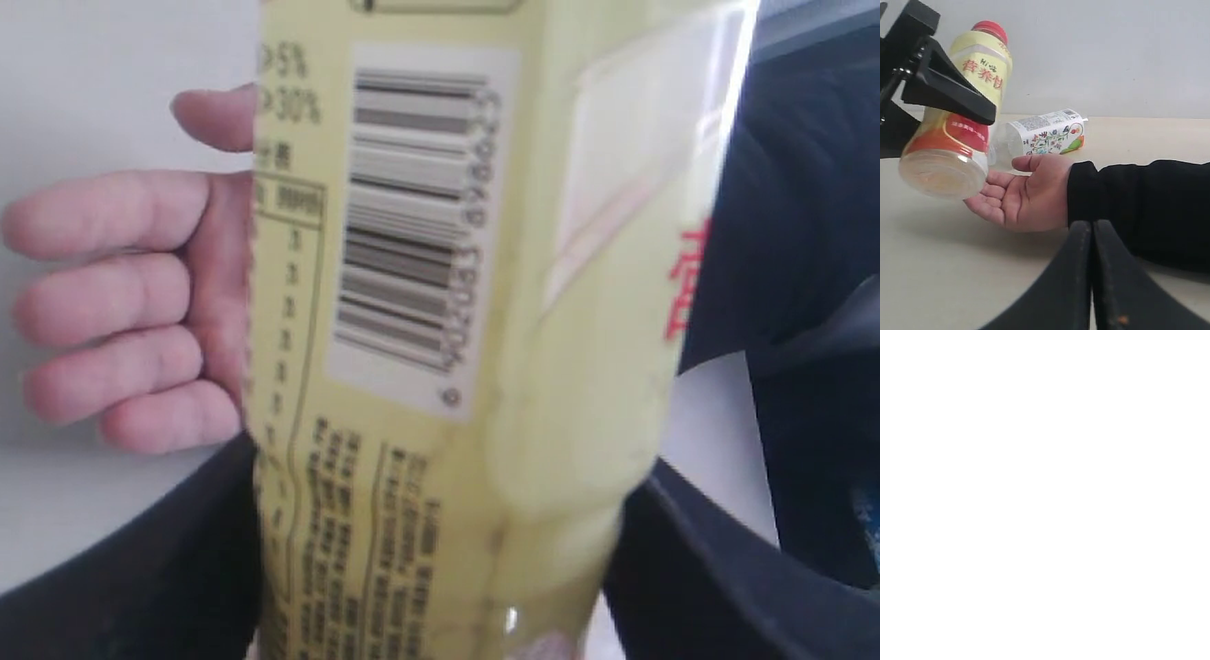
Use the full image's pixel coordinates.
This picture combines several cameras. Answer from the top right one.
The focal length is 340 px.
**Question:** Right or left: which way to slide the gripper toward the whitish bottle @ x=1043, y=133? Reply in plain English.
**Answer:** It's left for the whitish bottle @ x=1043, y=133.

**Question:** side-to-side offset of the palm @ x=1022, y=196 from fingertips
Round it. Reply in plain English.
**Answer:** Estimate: 7 cm to the left.

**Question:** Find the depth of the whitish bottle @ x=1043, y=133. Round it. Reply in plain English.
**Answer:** 49 cm from the camera.

